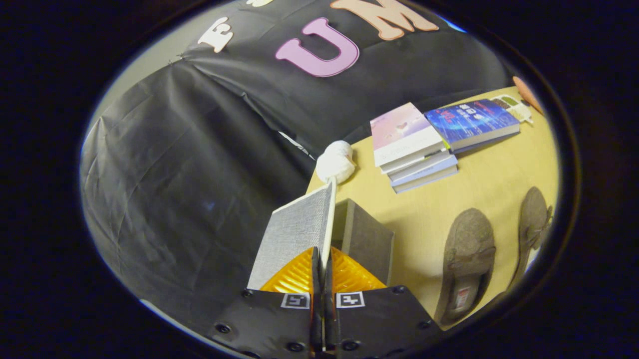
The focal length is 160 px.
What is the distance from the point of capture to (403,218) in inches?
12.81

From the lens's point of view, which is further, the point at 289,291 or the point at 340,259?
the point at 340,259

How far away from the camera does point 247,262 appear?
55.9cm

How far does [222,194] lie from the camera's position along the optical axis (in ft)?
1.841

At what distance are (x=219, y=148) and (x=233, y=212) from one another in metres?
0.317

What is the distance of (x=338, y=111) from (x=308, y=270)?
2.485 ft

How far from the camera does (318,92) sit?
62.4cm

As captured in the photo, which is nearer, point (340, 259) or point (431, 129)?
point (340, 259)

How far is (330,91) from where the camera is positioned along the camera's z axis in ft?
2.011

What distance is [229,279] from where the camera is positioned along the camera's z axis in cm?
47.6

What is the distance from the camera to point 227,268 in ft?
1.612

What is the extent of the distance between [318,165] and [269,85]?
1.751ft

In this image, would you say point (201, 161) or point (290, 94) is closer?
point (201, 161)

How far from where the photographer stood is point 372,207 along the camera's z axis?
0.415 meters

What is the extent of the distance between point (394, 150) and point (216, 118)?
755 millimetres

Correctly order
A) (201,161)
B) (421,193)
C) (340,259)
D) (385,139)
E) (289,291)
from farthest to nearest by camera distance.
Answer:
(201,161)
(385,139)
(421,193)
(340,259)
(289,291)

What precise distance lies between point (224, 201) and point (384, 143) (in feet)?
1.981

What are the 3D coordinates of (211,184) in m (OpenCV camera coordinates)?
(-0.447, -0.009, 0.535)

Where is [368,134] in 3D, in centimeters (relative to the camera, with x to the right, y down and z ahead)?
(21.9, -29.7, 76.0)

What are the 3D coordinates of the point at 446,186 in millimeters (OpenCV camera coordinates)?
(260, 0, 280)

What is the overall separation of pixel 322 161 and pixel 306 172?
37.7 cm

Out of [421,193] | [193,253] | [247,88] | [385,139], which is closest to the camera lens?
[421,193]

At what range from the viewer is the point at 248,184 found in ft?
2.110
